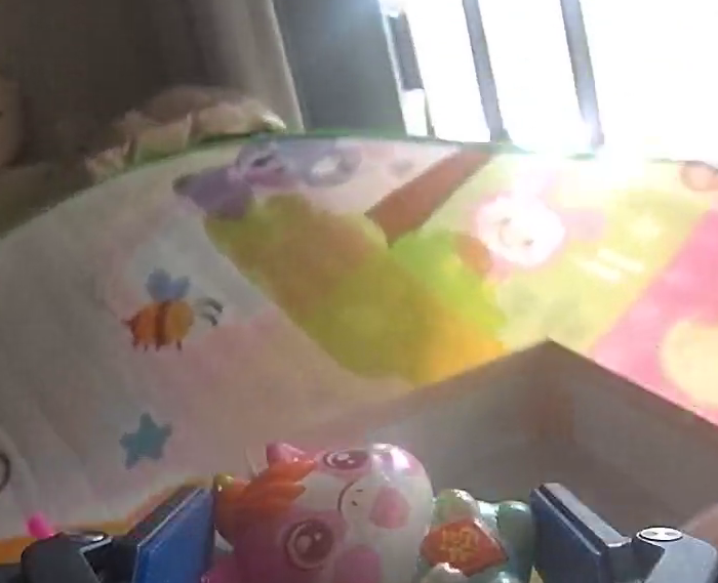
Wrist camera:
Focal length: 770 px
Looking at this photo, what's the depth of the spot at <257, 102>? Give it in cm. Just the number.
94

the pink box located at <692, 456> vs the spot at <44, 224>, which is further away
spot at <44, 224>

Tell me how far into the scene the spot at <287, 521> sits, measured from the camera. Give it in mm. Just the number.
119

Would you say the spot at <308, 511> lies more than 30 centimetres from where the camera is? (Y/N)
N

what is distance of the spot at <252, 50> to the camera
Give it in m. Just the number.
0.97

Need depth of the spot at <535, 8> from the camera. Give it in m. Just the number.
2.96

